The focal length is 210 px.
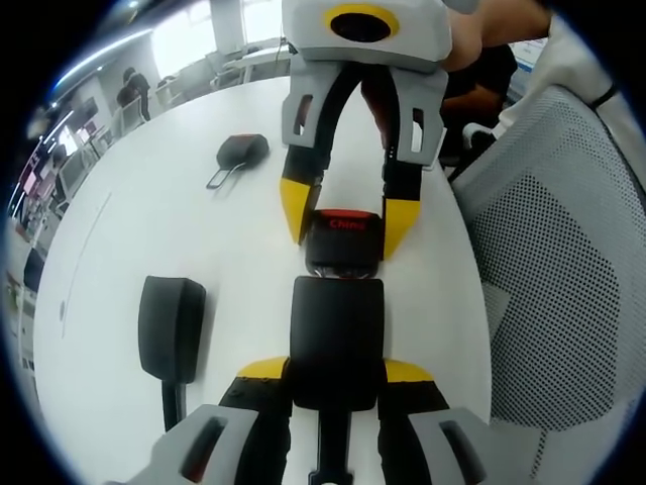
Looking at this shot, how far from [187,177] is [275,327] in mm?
222

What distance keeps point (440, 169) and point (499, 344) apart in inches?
7.79

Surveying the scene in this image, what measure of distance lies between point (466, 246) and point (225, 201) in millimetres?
231

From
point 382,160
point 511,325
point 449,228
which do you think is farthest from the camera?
point 382,160

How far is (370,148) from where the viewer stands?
0.755 feet

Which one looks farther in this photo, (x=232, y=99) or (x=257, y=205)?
(x=232, y=99)

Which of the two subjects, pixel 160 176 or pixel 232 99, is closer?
pixel 160 176

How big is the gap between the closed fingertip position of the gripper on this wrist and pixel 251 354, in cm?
5.8

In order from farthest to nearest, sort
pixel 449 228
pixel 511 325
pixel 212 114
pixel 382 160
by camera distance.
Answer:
pixel 212 114 → pixel 382 160 → pixel 449 228 → pixel 511 325

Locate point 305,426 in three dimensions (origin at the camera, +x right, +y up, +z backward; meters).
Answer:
(-0.017, -0.107, -0.104)

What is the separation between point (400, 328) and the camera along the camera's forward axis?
134 millimetres

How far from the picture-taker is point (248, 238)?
16.8 centimetres

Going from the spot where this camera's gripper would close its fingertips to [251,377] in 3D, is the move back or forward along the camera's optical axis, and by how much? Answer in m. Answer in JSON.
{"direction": "back", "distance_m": 0.034}

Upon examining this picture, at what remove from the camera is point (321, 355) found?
0.319ft

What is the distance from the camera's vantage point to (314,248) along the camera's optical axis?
136 millimetres

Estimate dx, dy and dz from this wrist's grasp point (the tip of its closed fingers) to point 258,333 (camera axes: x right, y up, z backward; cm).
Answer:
(-5.3, 0.7, -1.7)

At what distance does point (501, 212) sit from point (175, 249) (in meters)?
0.31

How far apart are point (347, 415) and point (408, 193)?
0.13m

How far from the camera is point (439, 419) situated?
49mm

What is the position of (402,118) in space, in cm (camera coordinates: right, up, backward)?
(3.9, 7.7, -9.6)

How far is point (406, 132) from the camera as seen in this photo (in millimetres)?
100

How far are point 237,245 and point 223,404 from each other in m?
0.13

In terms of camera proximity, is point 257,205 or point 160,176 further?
point 160,176

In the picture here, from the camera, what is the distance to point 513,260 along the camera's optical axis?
0.448 feet

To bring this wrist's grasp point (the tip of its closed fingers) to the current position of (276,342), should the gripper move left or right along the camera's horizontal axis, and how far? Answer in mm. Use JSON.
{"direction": "left", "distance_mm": 40}

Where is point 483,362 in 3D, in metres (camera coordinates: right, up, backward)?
(0.115, -0.079, -0.118)

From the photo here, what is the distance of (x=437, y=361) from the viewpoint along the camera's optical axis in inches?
4.82
